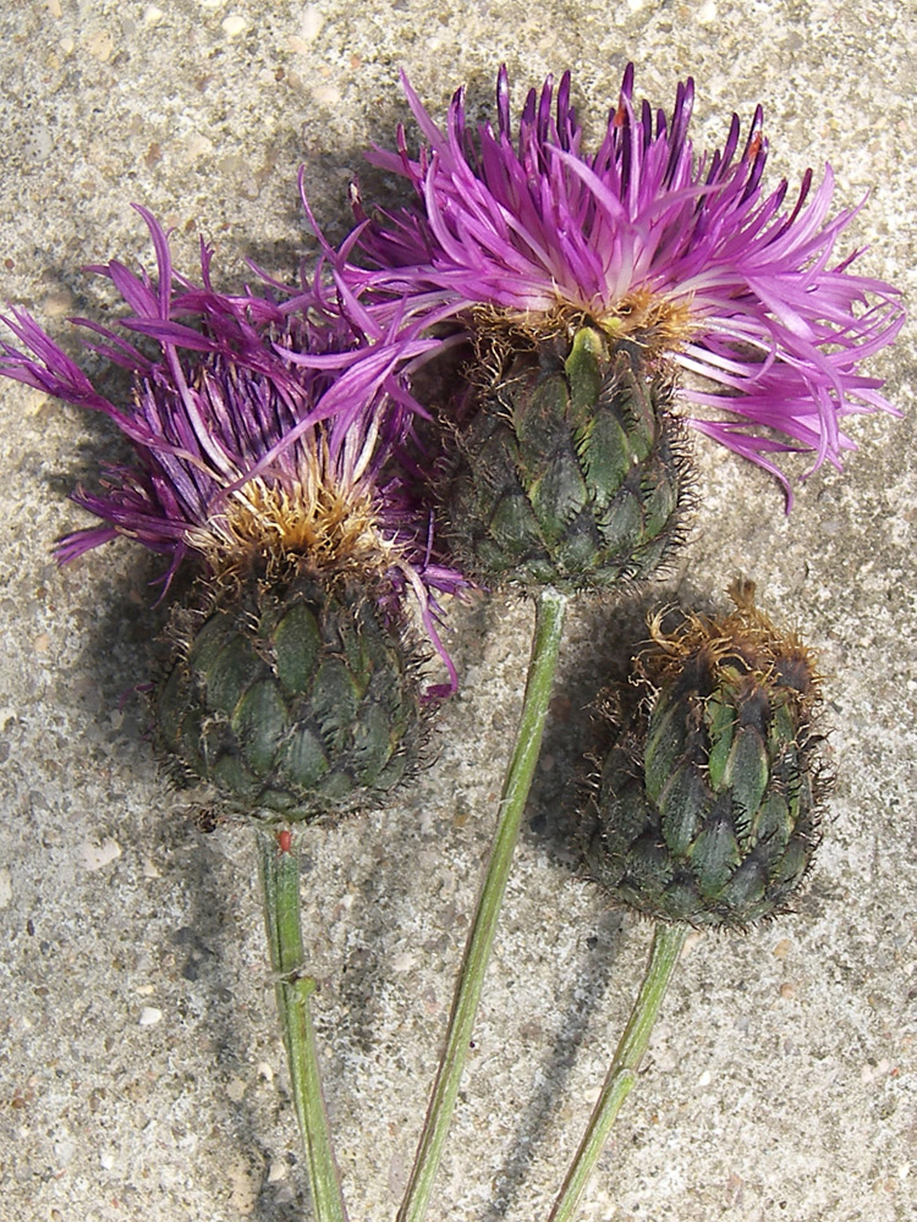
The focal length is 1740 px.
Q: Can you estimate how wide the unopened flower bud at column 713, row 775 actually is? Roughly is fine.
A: Roughly 19mm.
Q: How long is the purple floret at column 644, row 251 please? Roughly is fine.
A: Roughly 47mm.
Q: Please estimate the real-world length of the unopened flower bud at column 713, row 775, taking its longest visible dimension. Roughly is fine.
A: Roughly 29mm.
